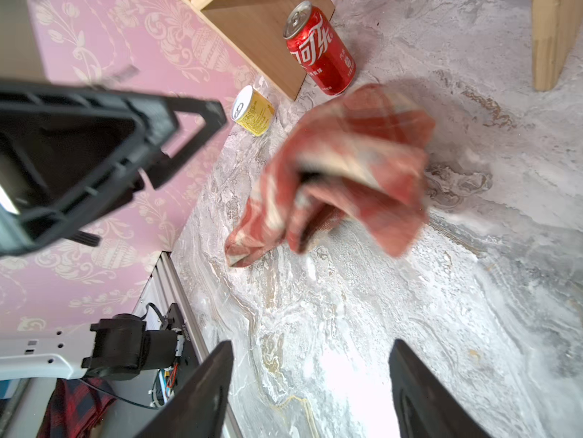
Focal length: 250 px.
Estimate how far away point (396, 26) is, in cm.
37.6
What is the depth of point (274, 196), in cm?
25.3
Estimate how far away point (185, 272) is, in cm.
58.4
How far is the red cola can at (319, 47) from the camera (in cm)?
33.9
